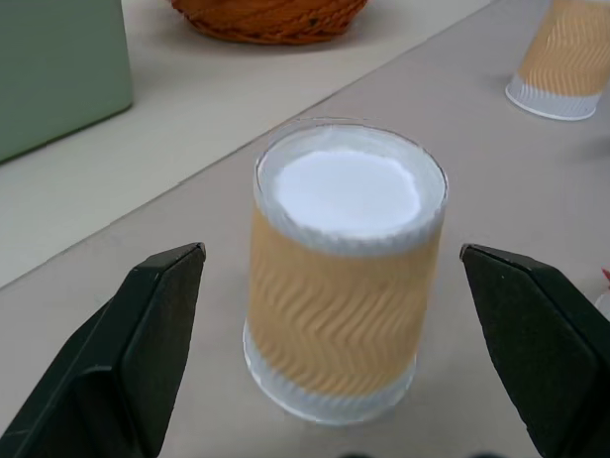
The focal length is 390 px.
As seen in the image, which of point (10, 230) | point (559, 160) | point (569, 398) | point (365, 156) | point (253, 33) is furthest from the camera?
point (253, 33)

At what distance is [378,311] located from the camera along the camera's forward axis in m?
0.103

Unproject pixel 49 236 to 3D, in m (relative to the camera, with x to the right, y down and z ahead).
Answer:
(-0.127, 0.004, 0.190)

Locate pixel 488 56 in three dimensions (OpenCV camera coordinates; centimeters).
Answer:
(17.7, -16.7, 37.8)

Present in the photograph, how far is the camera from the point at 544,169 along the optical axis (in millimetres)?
247

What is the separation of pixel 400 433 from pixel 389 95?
253mm

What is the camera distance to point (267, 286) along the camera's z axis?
0.109 meters

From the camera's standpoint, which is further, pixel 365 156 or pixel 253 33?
pixel 253 33

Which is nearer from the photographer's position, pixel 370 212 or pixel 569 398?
pixel 569 398

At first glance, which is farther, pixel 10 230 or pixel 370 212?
pixel 10 230

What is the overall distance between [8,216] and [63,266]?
2.14 inches

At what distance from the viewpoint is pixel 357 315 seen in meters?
0.102

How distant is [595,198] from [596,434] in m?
0.211

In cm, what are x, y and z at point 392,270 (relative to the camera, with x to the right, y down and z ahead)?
(2.1, 1.0, 9.6)

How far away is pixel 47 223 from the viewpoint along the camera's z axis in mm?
197

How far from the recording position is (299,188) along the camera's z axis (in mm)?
104

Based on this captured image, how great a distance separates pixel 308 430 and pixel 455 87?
29.7cm

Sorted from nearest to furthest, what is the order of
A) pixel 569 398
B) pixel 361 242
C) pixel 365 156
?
pixel 569 398
pixel 361 242
pixel 365 156

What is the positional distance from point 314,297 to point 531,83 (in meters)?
0.285

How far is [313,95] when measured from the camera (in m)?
0.306

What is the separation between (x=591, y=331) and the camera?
64 millimetres

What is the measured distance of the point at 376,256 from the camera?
0.092 metres

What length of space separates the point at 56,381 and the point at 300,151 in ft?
0.267
